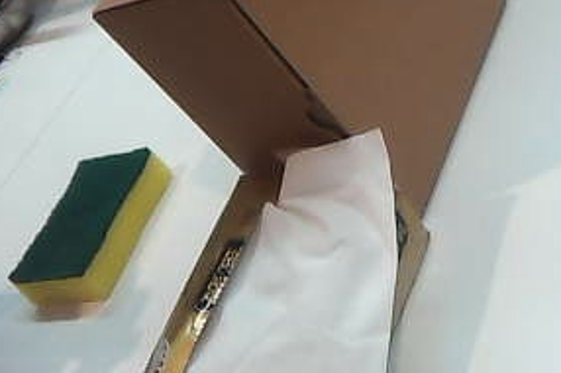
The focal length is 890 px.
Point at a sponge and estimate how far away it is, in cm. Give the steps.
Position in the image: (79, 252)
Edges: (48, 304), (145, 147)
Size in the image = √((145 - 48)² + (304 - 147)²) = 185 px
True size ≈ 11.7 cm
Distance from the camera = focal length · true size / size in the image = 890 · 11.7 / 185 = 56.3 cm
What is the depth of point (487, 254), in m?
0.42
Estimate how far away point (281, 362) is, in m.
0.37
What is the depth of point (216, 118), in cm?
45.0
